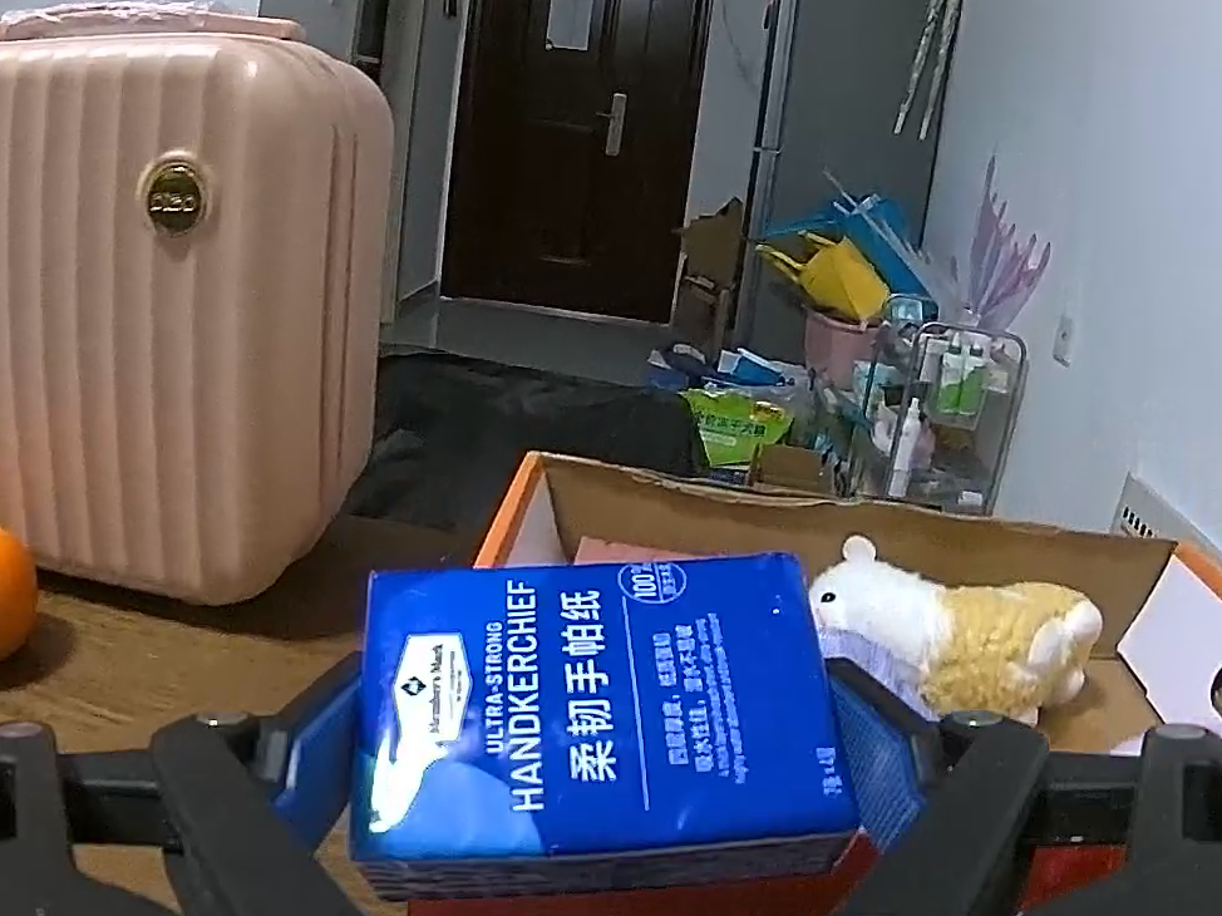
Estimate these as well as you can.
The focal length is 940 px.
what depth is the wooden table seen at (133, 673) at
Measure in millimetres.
Somewhere near 328 mm.
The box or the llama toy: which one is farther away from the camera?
The box is the farther one.
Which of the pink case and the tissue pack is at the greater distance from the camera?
The pink case is more distant.
